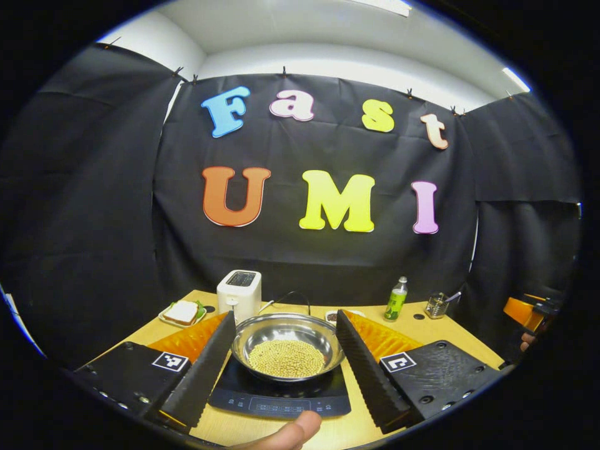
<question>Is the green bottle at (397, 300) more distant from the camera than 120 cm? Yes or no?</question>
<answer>No.</answer>
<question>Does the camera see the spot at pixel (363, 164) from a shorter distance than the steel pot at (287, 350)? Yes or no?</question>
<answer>No.</answer>
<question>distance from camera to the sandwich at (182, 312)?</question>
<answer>Close to 49 cm.</answer>
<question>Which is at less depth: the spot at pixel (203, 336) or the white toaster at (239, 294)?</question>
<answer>The spot at pixel (203, 336) is closer.</answer>
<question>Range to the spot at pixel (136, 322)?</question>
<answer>It's about 56 cm away.</answer>
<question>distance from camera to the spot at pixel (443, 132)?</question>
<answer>Depth: 85 cm.</answer>
